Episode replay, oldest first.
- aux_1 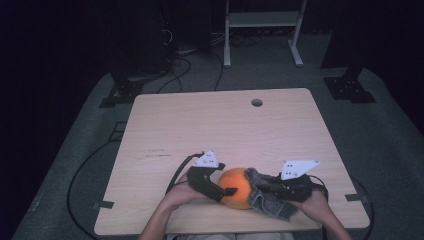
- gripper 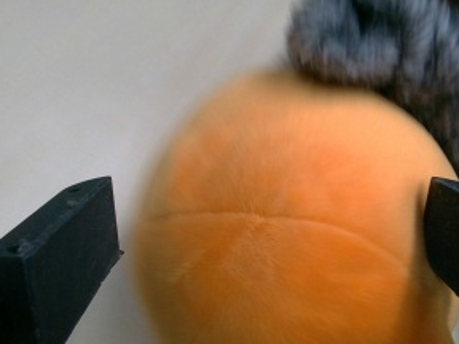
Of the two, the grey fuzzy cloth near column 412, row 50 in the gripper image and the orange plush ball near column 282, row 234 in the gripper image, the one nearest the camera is the orange plush ball.
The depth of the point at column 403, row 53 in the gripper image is 109 mm.
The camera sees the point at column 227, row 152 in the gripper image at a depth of 94 mm.
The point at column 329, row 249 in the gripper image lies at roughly 85 mm from the camera.
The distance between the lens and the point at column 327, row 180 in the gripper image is 89 mm.
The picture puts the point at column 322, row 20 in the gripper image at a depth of 107 mm.
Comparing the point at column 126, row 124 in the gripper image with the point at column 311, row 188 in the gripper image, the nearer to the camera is the point at column 311, row 188 in the gripper image.
